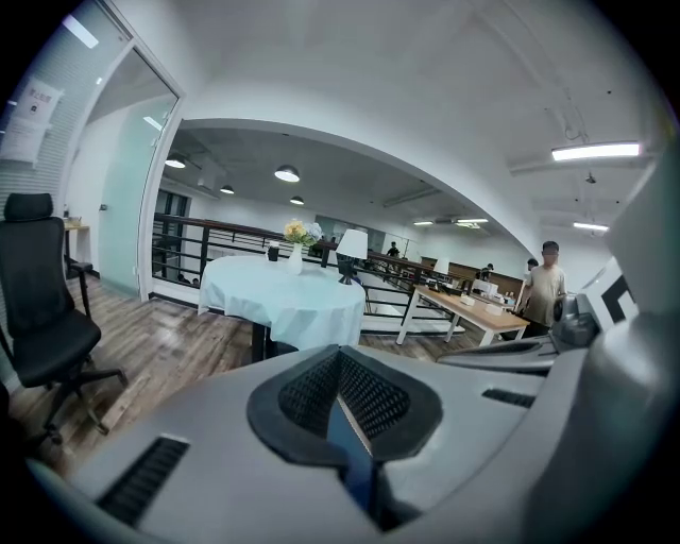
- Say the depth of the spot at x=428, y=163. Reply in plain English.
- Somewhere near 1.69 m.
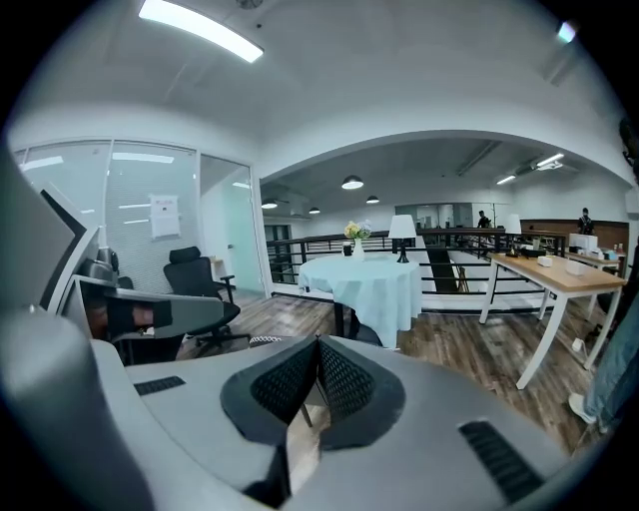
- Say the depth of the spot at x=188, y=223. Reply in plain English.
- Somewhere near 1.43 m.
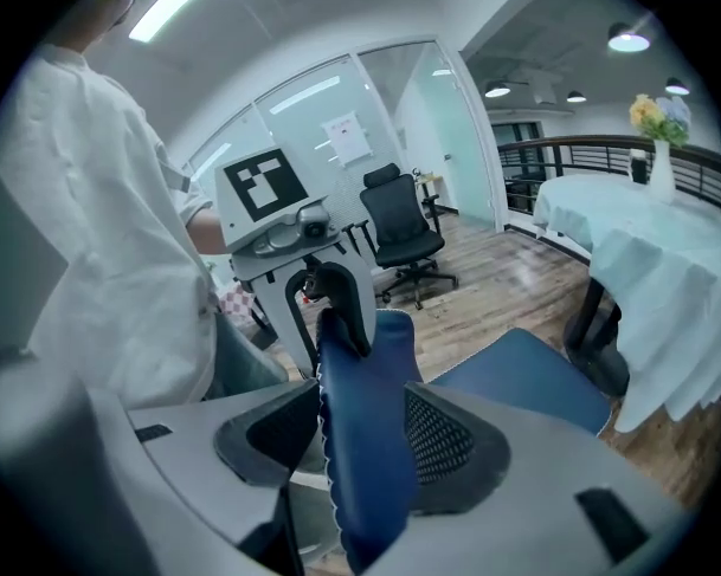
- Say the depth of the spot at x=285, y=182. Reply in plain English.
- Somewhere near 0.13 m.
